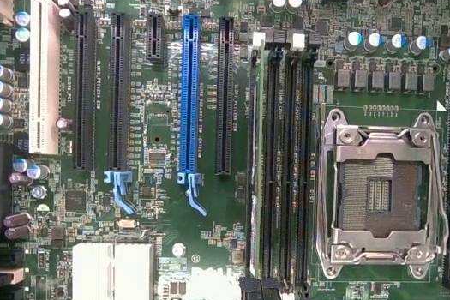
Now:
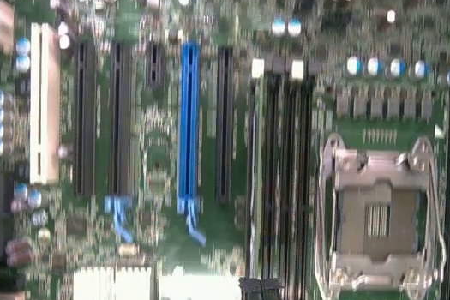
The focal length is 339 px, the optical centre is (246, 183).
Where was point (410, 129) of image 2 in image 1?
[411, 103]
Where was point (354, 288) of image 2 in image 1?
[356, 265]
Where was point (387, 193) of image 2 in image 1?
[388, 167]
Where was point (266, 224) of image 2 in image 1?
[267, 197]
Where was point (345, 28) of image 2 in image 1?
[346, 2]
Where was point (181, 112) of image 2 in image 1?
[181, 85]
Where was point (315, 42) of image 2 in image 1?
[316, 15]
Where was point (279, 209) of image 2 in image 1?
[280, 183]
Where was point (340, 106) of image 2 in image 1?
[341, 80]
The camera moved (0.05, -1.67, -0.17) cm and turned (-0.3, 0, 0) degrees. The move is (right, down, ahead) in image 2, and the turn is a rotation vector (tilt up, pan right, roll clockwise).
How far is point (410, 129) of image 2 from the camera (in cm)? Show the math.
Same point in image 1: (411, 103)
Lens distortion: small
Without the rotation = (411, 103) rotated by (0.3, 0, 0) degrees = (411, 101)
Parallax in y = 101 - 129 = -28 px
Pixels from centre = 101 - 183 = -82 px
Depth = (focal length * move down - pixels from centre * move ahead) / parallax = (339 * (-1.67) - (-82) * (-0.17)) / (-28) = (-566.13 - 13.94) / (-28) = -580.07 / (-28) = 20.7 cm
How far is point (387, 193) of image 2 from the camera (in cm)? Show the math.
Same point in image 1: (388, 167)
Lens distortion: small
Without the rotation = (388, 167) rotated by (0.3, 0, 0) degrees = (388, 165)
Parallax in y = 165 - 193 = -28 px
Pixels from centre = 165 - 183 = -18 px
Depth = (focal length * move down - pixels from centre * move ahead) / parallax = (339 * (-1.67) - (-18) * (-0.17)) / (-28) = (-566.13 - 3.06) / (-28) = -569.19 / (-28) = 20.3 cm
